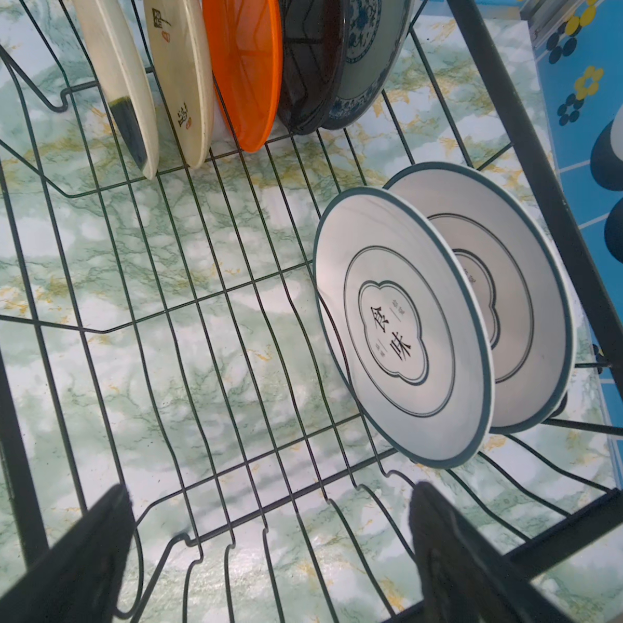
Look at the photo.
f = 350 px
<question>My fingers vs the frontmost large plate at 399,314: how far apart, left to right? Roughly is fine.</question>
<answer>right by 9 centimeters</answer>
<question>how far forward along the tool axis is the frontmost large plate at 399,314 relative to the finger tips
Roughly is fine.</question>
<answer>14 centimeters</answer>
<question>From the tips of the fingers, how far is it to the orange plate at 250,74? Roughly is fine.</question>
<answer>28 centimeters</answer>
